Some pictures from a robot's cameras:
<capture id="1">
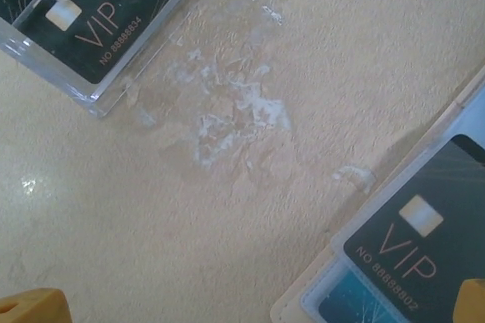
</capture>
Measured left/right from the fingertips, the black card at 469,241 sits 6 cm to the right.
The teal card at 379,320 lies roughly 5 cm from the fingertips.
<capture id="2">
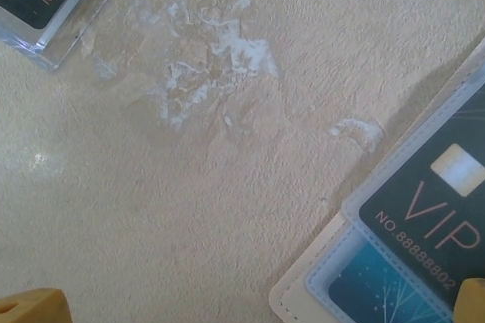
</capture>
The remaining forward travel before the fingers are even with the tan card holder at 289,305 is 1 cm.
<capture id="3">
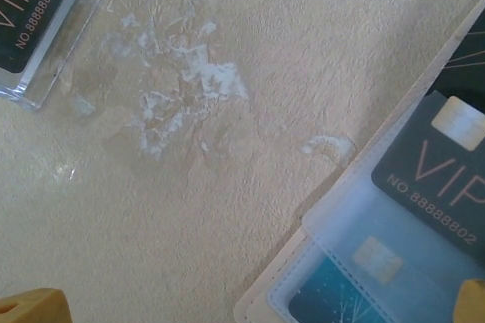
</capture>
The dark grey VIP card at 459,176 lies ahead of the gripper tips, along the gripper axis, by 2 cm.
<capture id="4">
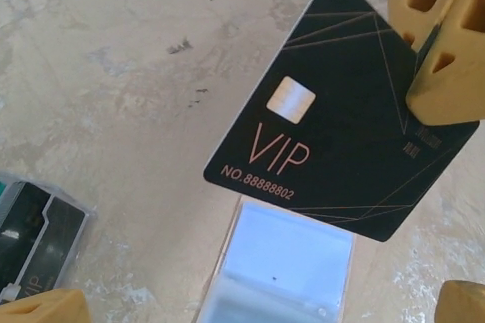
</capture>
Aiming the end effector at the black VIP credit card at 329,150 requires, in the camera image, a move up.
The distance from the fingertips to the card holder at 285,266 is 23 cm.
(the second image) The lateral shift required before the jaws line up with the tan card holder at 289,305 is 1 cm to the right.
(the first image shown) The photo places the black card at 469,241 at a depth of 12 cm.
